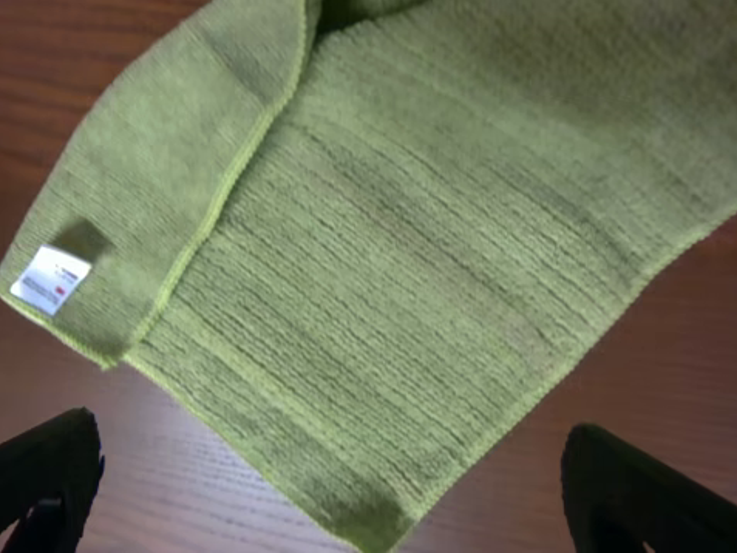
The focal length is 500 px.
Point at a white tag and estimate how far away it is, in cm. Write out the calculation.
Position in the image: (57, 269)
Edge pixels: (31, 304), (69, 253)
Span in pixels = sqrt((69 - 31)^2 + (304 - 253)^2) = 64 px
Real span: about 3.0 cm
Distance = focal length * real span / span in pixels = 500 * 3.0 / 64 = 23.4 cm
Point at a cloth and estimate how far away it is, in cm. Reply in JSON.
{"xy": [376, 198], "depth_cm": 21.3}
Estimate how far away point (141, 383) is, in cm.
24.6
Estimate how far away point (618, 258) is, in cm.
20.0
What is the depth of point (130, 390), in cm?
24.8
